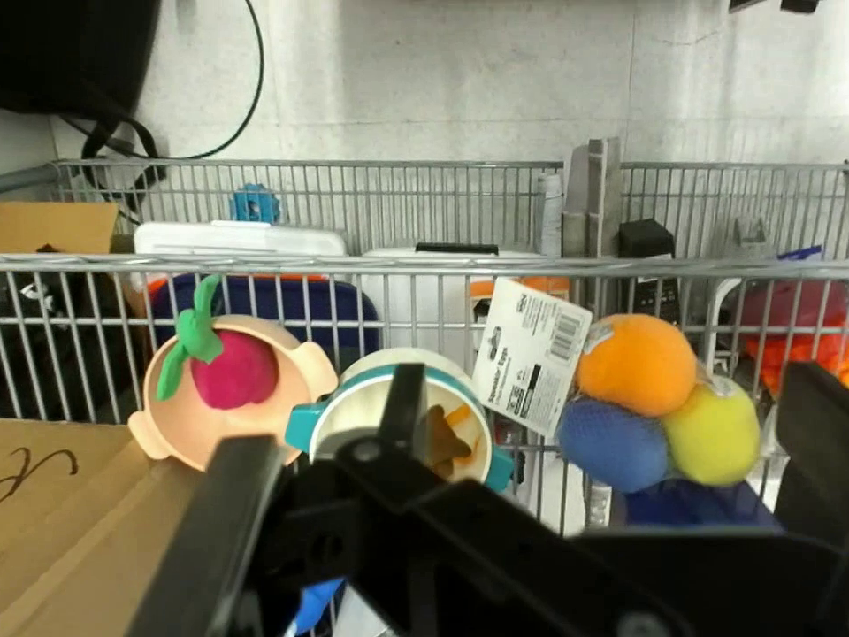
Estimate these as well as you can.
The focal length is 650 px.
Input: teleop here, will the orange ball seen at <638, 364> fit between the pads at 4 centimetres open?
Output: No.
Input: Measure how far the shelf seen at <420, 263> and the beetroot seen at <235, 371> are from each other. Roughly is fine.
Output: Around 15 centimetres.
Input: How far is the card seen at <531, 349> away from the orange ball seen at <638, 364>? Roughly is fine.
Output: Around 8 centimetres.
